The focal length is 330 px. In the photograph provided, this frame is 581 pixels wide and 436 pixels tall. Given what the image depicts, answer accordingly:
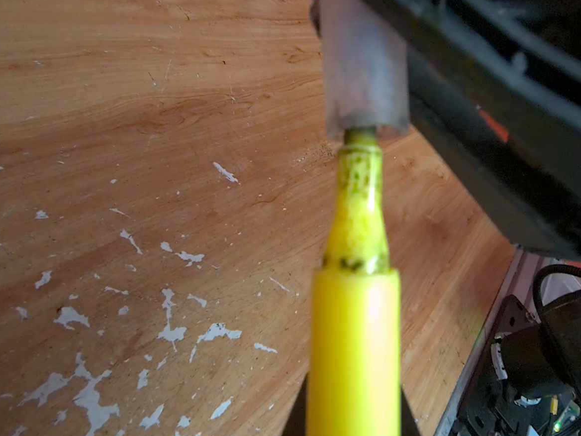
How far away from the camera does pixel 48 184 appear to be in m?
0.274

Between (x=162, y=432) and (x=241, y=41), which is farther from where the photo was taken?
(x=241, y=41)

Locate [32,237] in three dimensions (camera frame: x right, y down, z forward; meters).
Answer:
(-0.167, 0.011, 0.253)

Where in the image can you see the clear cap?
[366, 64]

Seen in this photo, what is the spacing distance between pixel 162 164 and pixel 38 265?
11.3cm

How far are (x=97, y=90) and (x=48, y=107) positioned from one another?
4.2cm

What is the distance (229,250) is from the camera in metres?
0.301

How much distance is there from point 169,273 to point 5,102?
178mm

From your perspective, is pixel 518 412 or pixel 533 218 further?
pixel 518 412

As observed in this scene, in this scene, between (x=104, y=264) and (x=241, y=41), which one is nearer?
(x=104, y=264)

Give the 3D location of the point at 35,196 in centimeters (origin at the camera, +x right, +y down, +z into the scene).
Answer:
(-17.5, -1.6, 26.7)

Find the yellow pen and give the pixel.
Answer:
(352, 373)

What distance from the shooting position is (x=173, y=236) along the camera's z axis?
0.289 m

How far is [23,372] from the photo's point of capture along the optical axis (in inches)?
8.61

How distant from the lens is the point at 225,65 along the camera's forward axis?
42.0 cm

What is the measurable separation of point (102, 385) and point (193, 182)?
158 mm

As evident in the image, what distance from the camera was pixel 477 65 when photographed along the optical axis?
0.046m

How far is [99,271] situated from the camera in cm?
25.8

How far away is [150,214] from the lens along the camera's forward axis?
29.1 cm
